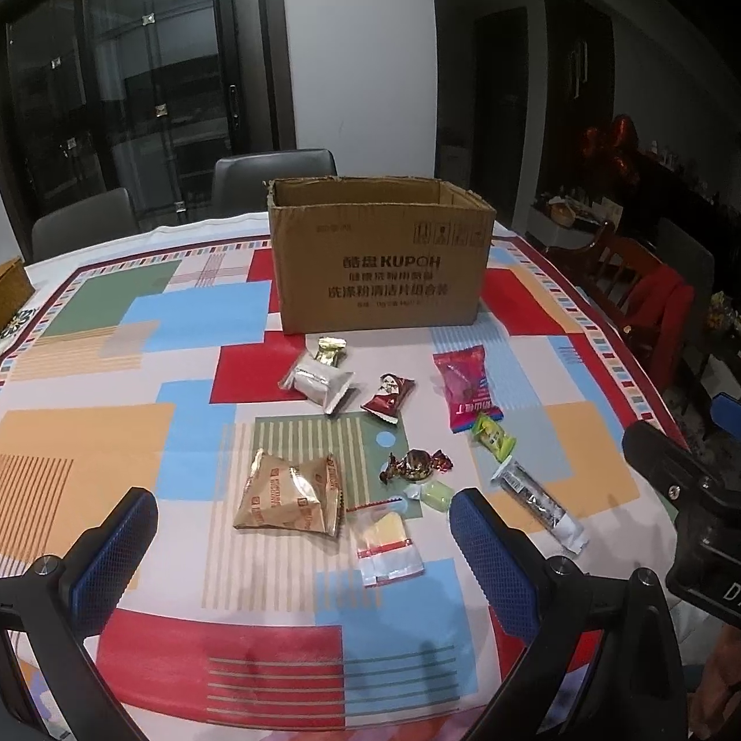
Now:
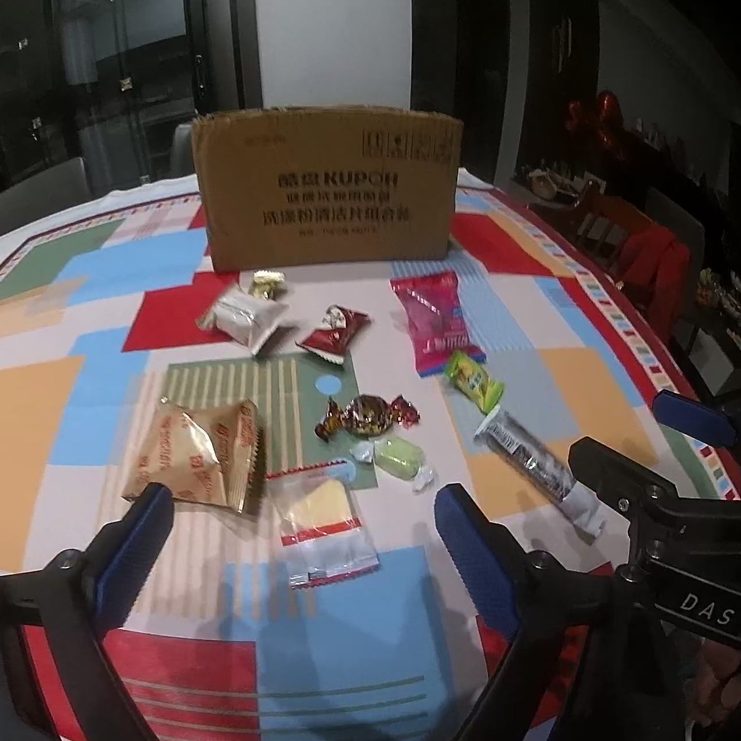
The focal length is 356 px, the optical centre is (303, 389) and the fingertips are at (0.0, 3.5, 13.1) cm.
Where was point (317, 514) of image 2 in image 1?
[383, 536]
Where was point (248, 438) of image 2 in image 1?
[335, 483]
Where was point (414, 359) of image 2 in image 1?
[449, 418]
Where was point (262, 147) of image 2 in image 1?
[331, 233]
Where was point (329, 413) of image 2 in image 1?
[389, 464]
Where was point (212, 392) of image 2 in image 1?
[296, 443]
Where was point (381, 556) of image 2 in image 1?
[425, 565]
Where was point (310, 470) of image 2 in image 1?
[376, 505]
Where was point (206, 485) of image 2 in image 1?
[306, 517]
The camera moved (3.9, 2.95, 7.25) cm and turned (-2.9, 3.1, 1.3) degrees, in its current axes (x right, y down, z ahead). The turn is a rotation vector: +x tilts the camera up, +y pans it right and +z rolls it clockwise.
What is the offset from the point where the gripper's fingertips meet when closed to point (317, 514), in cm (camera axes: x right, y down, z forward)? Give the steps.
In image 1: (383, 536)
Lens distortion: too large to triangulate
Depth by eye ~ 16.8 cm
Right of the camera ~ 0.7 cm
Down from the camera ~ 6.2 cm
Offset = (right, down, depth) - fingertips = (0.7, 6.2, 16.8) - (0.0, 3.5, 13.1) = (0.7, 2.7, 3.7) cm
Would closing now pinch that exact spot? no
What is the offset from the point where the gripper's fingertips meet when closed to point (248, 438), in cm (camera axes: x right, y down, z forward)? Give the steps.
In image 1: (335, 483)
Lens distortion: small
Corrected for the turn = (335, 483) rotated by (2.9, -3.1, -1.3) degrees = (317, 463)
Shift in x = 317 - 248 = 69 px
Pixels from centre = 317 - 303 = 14 px
Depth = (focal length * move right - pixels from centre * move ahead) / shift = (356 * 3.9 - 14 * 7.25) / 69 = (1388.4 - 101.5) / 69 = 1286.9 / 69 = 18.7 cm
Right of the camera = (x - centre x) * depth / focal length = (248 - 303) * 18.7 / 356 = -2.9 cm
Down from the camera = (y - centre y) * depth / focal length = (438 - 389) * 18.7 / 356 = 2.6 cm
Offset = (right, down, depth) - fingertips = (-2.9, 2.6, 18.7) - (0.0, 3.5, 13.1) = (-2.9, -0.9, 5.6) cm
Would closing now pinch that exact spot? no
